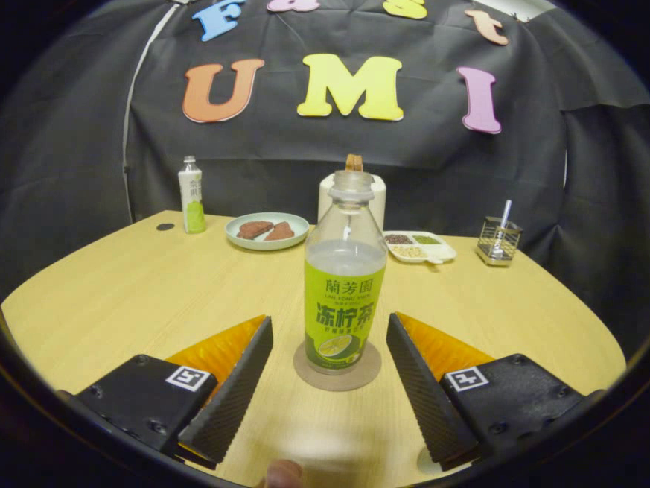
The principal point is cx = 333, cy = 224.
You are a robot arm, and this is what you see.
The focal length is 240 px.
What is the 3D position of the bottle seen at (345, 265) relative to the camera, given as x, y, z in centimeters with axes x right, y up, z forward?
[0.7, -2.9, 14.6]
